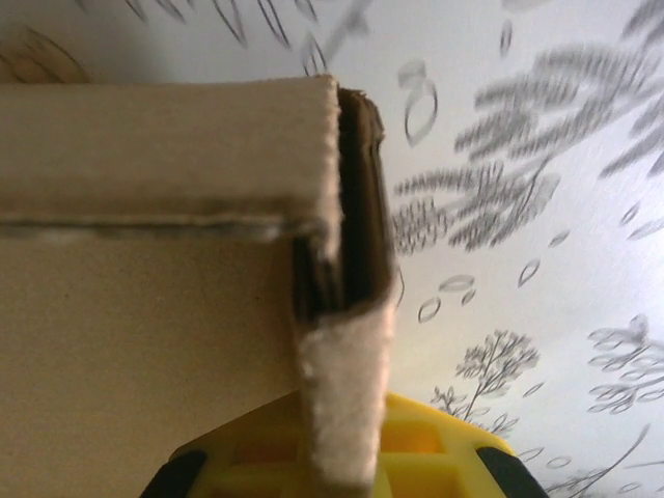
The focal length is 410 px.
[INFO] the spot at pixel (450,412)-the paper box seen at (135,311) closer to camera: the paper box seen at (135,311)
